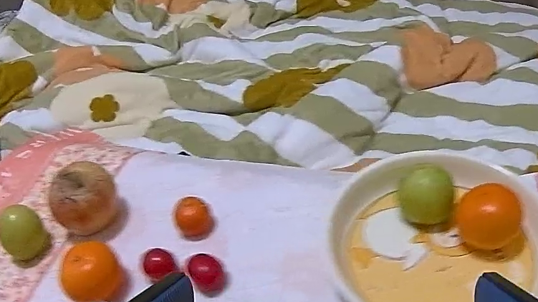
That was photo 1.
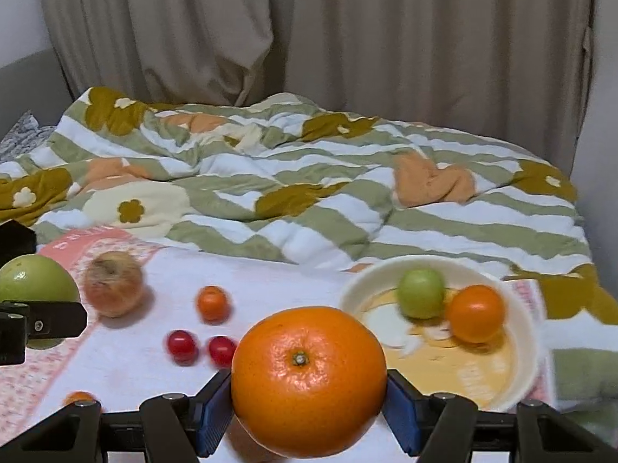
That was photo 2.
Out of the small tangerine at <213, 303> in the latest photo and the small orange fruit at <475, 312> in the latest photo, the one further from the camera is the small tangerine.
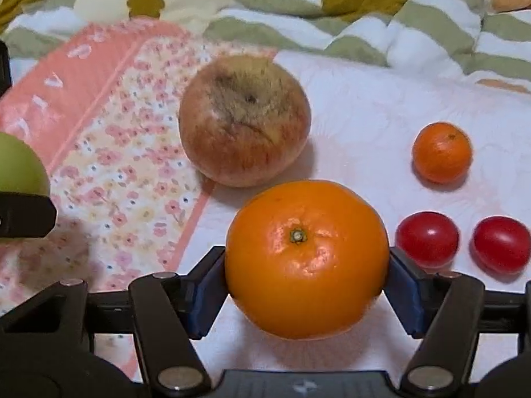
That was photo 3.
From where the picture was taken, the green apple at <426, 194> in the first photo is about 0.387 metres away.
